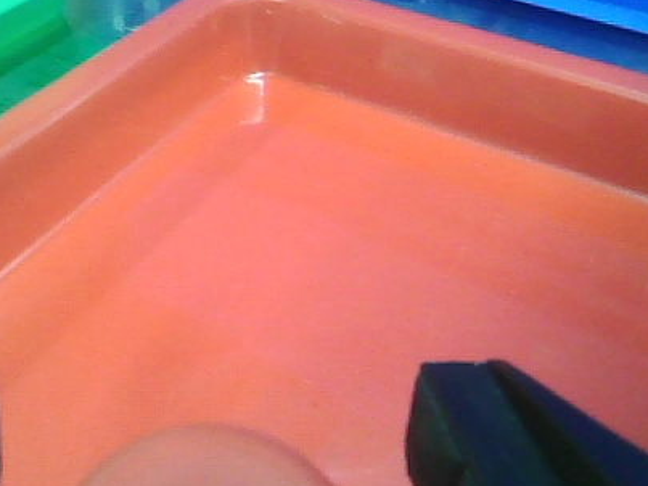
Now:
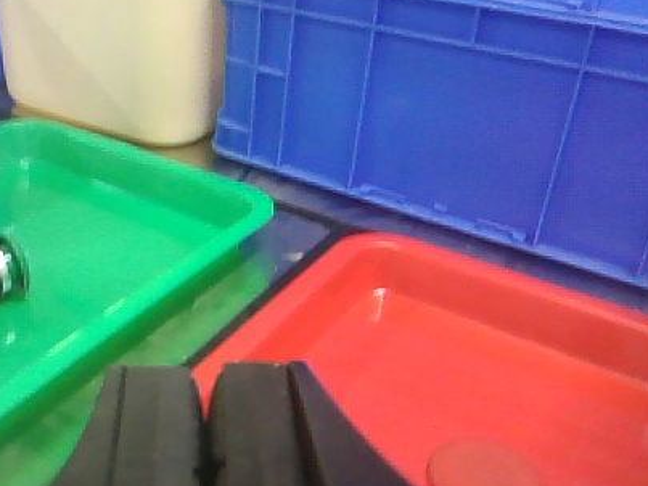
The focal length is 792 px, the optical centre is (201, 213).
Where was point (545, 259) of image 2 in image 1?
[542, 12]
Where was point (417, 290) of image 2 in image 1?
[318, 70]
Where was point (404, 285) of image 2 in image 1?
[295, 65]
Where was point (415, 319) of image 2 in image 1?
[311, 117]
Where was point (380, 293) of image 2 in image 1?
[257, 81]
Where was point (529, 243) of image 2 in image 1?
out of view
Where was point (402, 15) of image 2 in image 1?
out of view
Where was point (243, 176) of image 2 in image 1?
out of view
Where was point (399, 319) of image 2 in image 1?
[284, 118]
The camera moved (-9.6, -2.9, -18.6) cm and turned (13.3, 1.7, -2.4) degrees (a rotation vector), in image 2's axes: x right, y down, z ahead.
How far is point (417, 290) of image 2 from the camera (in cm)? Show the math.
In image 1: (318, 70)
Lens distortion: small
Corrected for the turn = (318, 70) rotated by (-13.3, -1.7, 2.4) degrees = (294, 260)
Parallax in x = 294 − 417 = -123 px
Pixels from centre = 294 − 201 = 93 px
Depth = (focal length × move right − pixels from centre × move ahead) / parallax = (792 × (-9.6) − 93 × (-18.6)) / (-123) = (-7603.2 − (-1729.8)) / (-123) = -5873.4 / (-123) = 47.8 cm
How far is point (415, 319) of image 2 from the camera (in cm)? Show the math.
In image 1: (311, 117)
Lens distortion: small
Corrected for the turn = (311, 117) rotated by (-13.3, -1.7, 2.4) degrees = (287, 306)
Parallax in x = 287 − 415 = -128 px
Pixels from centre = 287 − 201 = 86 px
Depth = (focal length × move right − pixels from centre × move ahead) / parallax = (792 × (-9.6) − 86 × (-18.6)) / (-128) = (-7603.2 − (-1599.6)) / (-128) = -6003.6 / (-128) = 46.9 cm
